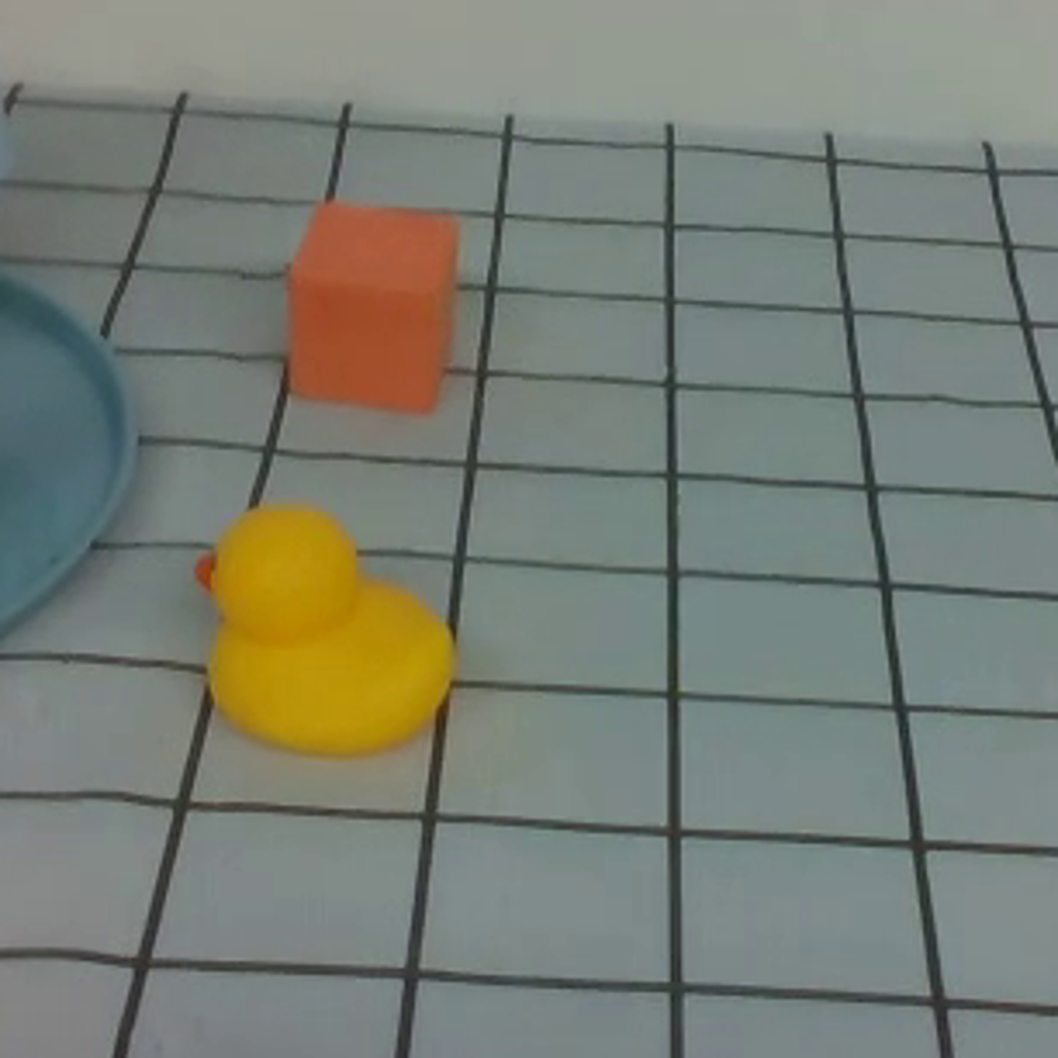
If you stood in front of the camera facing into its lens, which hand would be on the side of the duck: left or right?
right
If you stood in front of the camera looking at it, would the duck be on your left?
no
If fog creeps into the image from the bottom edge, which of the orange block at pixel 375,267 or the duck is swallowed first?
the duck
